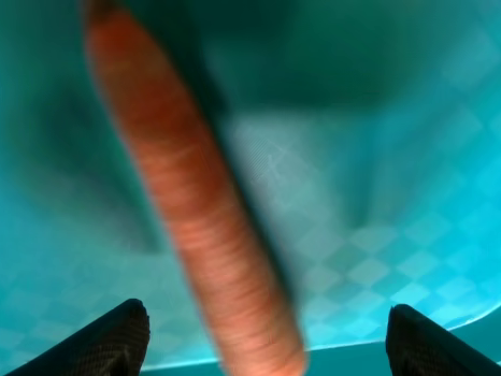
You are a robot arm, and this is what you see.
(1) Report the distance the teal tray @ (440, 161) lies ahead of the fingertips along the gripper's heading.
Solution: 0.8in
(2) does the gripper's pointing line pass within 0.47in of the small orange carrot @ (202, 225)
True or false?
Solution: false
(3) In image terms, is the teal tray @ (440, 161) left of the end effector? True or false?
Solution: false
(4) Approach-axis distance from fingertips to the small orange carrot @ (202, 225), please.
Solution: 0.4in
